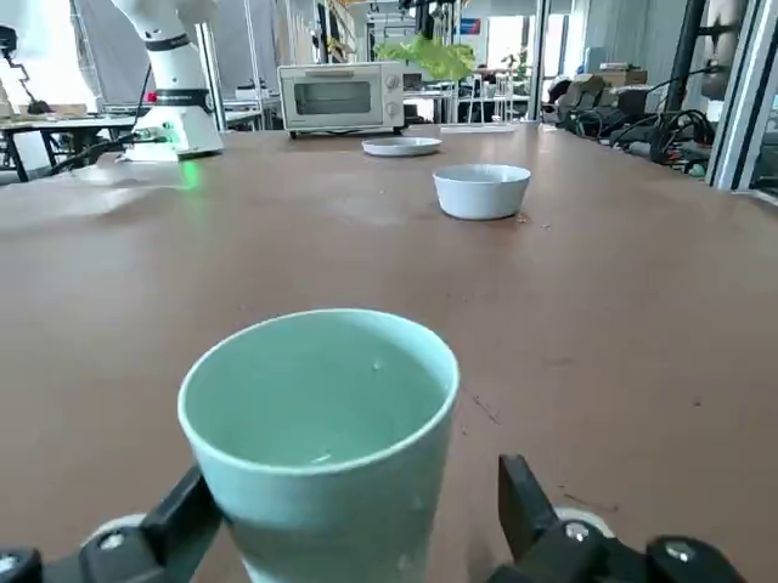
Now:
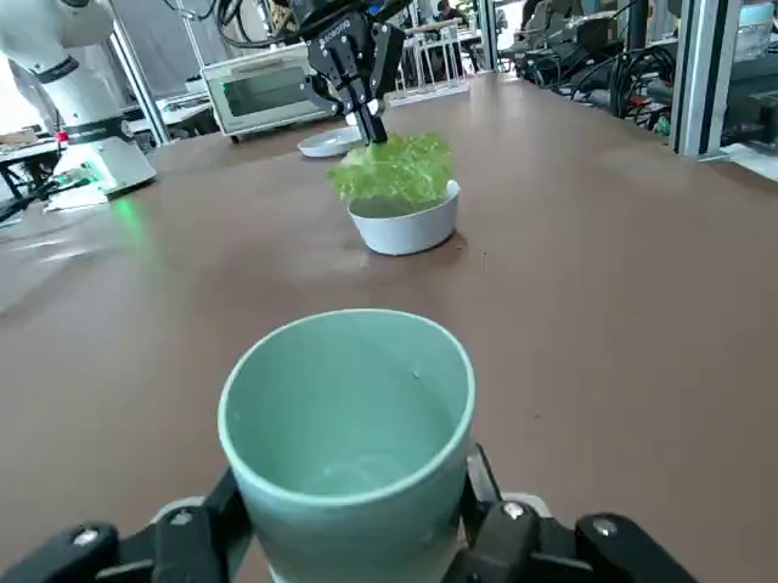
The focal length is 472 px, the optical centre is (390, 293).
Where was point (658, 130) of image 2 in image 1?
[692, 174]
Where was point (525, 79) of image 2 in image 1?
[567, 130]
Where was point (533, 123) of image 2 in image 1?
[577, 158]
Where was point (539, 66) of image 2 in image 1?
[581, 119]
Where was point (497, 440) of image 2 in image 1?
[574, 323]
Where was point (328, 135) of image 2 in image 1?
[388, 141]
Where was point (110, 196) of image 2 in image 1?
[180, 156]
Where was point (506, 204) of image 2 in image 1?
[560, 202]
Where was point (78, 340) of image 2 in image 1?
[182, 239]
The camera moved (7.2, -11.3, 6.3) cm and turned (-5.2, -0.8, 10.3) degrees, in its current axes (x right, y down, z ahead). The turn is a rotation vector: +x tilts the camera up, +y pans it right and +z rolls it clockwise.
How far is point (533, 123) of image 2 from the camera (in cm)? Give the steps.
In image 1: (577, 158)
Lens distortion: small
Without the rotation = (577, 158) rotated by (5.2, 0.8, -10.3) degrees = (559, 76)
Parallax in y = 76 − 123 = -47 px
Pixels from centre = 76 − 293 = -217 px
Depth = (focal length × move down − pixels from centre × move ahead) ÷ parallax = (472 × (-11.3) − (-217) × 6.3) ÷ (-47) = (-5333.6 − (-1367.1)) ÷ (-47) = -3966.5 ÷ (-47) = 84.4 cm
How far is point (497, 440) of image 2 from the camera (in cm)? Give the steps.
In image 1: (574, 323)
Lens distortion: small
Without the rotation = (574, 323) rotated by (5.2, 0.8, -10.3) degrees = (580, 246)
Parallax in y = 246 − 440 = -194 px
Pixels from centre = 246 − 293 = -47 px
Depth = (focal length × move down − pixels from centre × move ahead) ÷ parallax = (472 × (-11.3) − (-47) × 6.3) ÷ (-194) = (-5333.6 − (-296.1)) ÷ (-194) = -5037.5 ÷ (-194) = 26.0 cm
